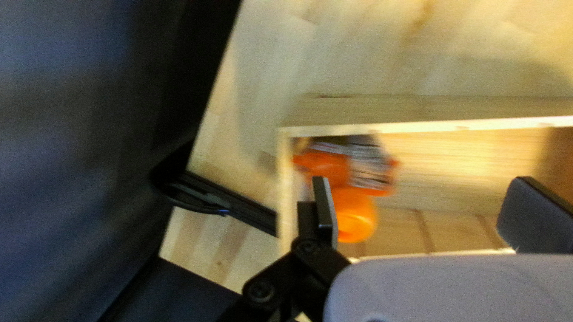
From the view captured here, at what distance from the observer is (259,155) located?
35.4cm

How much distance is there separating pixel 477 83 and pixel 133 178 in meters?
0.526

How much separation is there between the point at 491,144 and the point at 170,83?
1.570 feet

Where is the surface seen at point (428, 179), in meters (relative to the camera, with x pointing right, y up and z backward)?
(0.148, -0.013, -0.323)

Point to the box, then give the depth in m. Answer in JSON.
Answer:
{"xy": [441, 127], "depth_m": 0.221}

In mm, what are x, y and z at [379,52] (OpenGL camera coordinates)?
(87, 106, -290)

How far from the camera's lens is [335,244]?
4.46 inches

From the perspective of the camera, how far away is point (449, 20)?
0.884 feet

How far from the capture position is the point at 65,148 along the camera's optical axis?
0.373 m

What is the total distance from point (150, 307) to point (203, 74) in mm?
531

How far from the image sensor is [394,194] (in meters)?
0.336

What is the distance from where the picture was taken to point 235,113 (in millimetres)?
339

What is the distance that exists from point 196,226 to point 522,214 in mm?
359

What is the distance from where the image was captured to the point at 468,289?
0.072m

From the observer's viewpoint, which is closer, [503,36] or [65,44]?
[503,36]

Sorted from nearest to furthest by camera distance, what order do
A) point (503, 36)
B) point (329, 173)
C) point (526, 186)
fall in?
point (526, 186), point (329, 173), point (503, 36)

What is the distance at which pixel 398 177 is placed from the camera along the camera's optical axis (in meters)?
0.329

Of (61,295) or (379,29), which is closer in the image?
(379,29)
